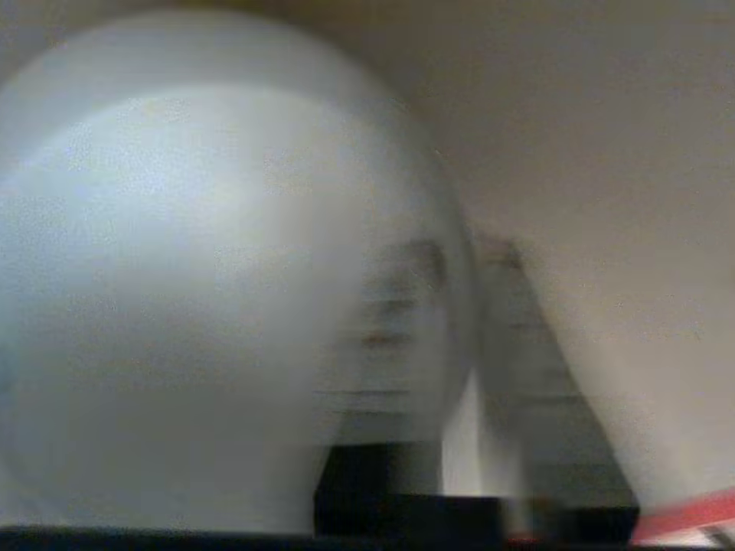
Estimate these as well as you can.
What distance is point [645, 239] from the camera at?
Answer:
6.2 in.
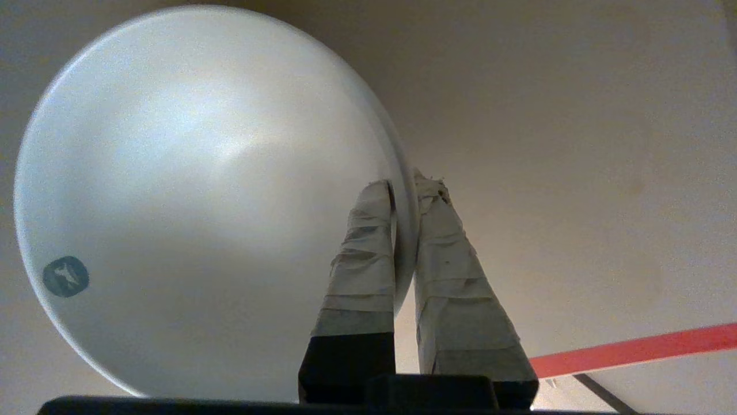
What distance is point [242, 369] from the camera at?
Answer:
5.8 in.
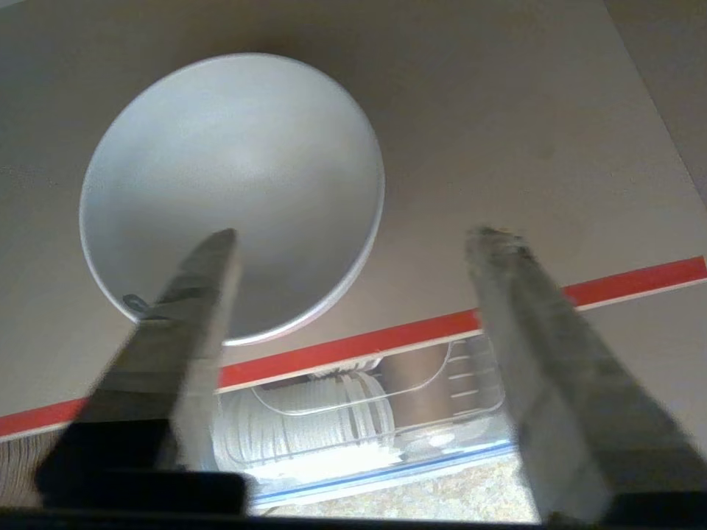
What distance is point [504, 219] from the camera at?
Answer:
9.2 in.
